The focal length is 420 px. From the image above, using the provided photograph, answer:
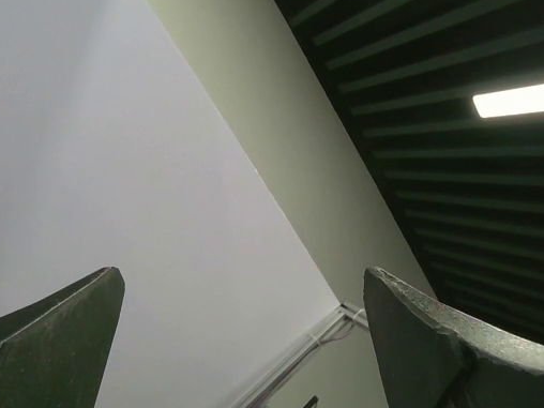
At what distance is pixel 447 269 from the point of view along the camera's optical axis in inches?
113.47

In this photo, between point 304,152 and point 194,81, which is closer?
point 194,81

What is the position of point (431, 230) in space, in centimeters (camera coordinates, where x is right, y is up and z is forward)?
(104.8, -17.7, 276.5)

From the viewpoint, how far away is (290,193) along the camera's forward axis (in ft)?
8.32

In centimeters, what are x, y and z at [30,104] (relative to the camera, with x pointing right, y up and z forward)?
(-40.0, 16.5, 67.8)

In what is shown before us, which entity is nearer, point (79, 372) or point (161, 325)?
point (79, 372)

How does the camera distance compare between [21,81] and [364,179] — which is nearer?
[21,81]

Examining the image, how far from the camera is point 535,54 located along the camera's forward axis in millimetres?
1727

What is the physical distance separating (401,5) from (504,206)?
116.7 centimetres

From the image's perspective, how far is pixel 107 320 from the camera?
0.13 meters

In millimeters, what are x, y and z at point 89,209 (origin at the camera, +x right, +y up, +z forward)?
(-323, -10, 729)

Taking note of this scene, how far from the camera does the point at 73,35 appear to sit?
27.60 inches

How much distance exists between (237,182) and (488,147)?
5.666ft

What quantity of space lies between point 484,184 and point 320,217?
94.8 centimetres

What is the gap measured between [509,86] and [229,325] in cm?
173.1

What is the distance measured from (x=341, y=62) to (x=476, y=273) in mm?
1588

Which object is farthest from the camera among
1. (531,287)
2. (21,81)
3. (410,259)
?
(410,259)

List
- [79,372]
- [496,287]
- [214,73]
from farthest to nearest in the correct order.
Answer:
[496,287] → [214,73] → [79,372]

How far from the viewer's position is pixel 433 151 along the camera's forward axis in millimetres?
2365

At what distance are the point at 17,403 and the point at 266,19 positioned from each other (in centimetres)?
257.2

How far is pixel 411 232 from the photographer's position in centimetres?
291.3

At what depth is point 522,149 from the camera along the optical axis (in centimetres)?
198.4

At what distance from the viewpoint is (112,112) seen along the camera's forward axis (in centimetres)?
73.6
